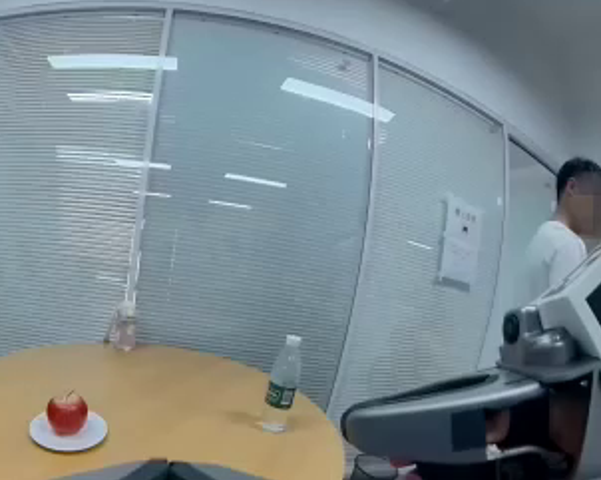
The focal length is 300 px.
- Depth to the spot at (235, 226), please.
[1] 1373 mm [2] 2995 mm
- [1] 1373 mm
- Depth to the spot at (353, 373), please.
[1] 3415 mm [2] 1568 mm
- [2] 1568 mm
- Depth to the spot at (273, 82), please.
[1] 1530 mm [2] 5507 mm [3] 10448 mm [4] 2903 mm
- [1] 1530 mm
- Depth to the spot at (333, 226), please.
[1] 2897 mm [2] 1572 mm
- [2] 1572 mm
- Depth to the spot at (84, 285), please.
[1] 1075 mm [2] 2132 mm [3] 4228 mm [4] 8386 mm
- [1] 1075 mm
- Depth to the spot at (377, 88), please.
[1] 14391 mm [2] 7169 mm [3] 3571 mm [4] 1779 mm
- [4] 1779 mm
